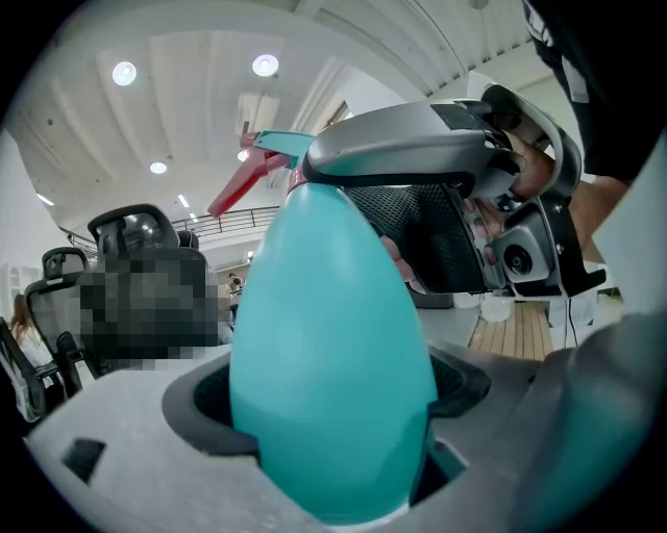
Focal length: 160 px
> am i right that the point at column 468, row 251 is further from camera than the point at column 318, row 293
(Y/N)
Y
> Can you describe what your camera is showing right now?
A teal spray bottle with a red trigger is between the grey and black jaws of a gripper, with office chairs and a white ceiling with lights in the background.
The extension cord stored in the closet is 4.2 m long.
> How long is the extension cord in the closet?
4.2 m long
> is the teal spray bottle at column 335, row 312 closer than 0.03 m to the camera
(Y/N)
N
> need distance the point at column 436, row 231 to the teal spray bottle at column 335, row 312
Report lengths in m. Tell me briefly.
~0.09 m
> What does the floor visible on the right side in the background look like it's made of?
It looks like it's made of wooden planks.
